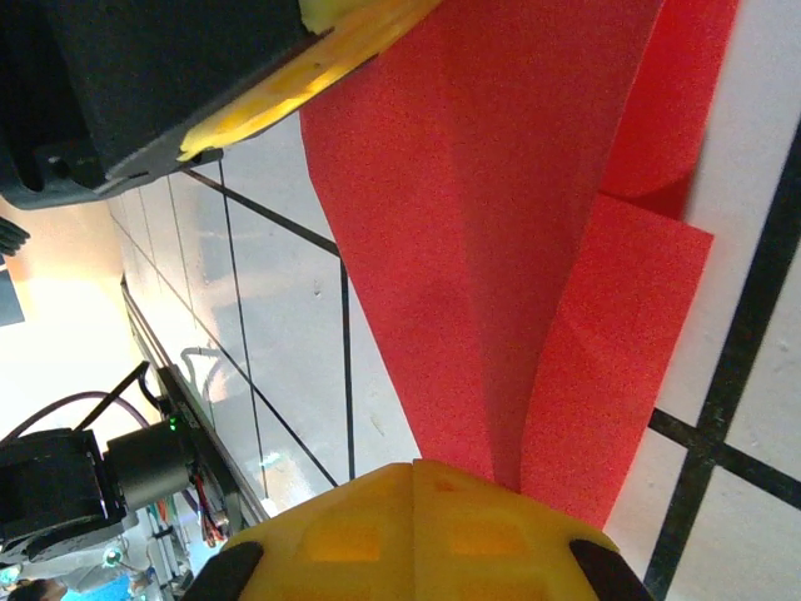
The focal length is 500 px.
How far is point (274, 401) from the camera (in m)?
0.231
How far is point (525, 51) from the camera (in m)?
0.074
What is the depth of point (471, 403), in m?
0.106
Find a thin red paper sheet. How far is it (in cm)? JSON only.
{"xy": [635, 274], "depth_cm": 7.1}
